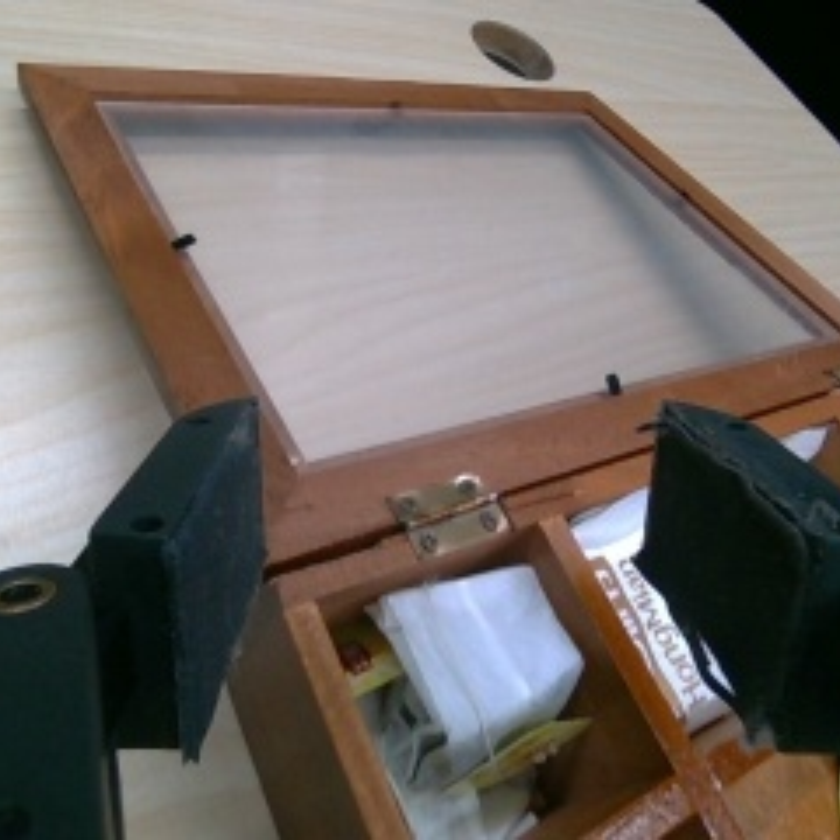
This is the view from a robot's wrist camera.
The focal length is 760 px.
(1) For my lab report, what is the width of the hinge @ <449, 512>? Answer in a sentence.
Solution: Side to side, the width of the hinge @ <449, 512> is about 15 millimeters.
